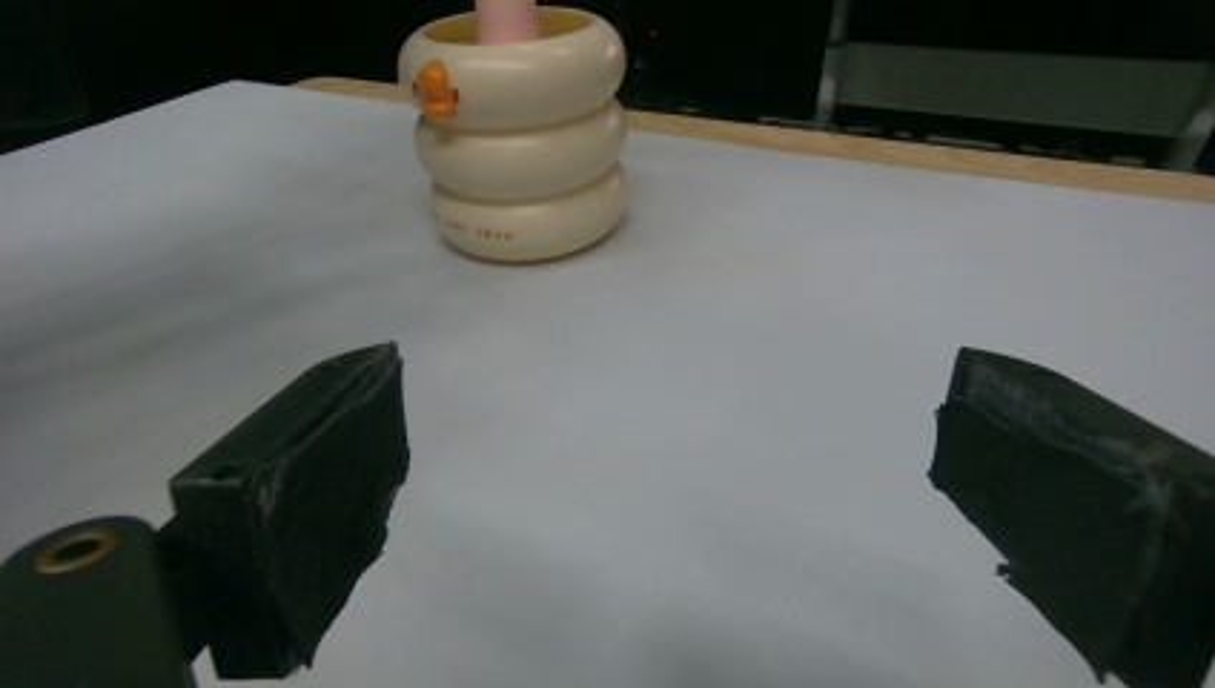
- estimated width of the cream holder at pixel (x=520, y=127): 96 millimetres
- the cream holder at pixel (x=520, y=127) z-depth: 262 millimetres
